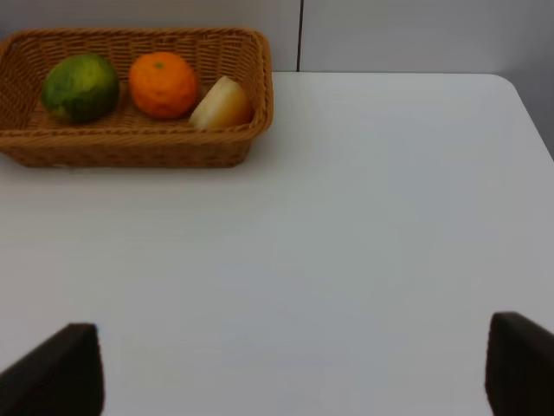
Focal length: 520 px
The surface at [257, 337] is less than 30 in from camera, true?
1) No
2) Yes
2
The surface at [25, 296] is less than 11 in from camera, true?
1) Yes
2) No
2
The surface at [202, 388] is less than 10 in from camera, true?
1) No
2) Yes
1
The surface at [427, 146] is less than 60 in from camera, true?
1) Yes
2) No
1
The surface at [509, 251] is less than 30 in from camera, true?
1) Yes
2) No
1
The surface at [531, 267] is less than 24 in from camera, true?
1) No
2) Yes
2
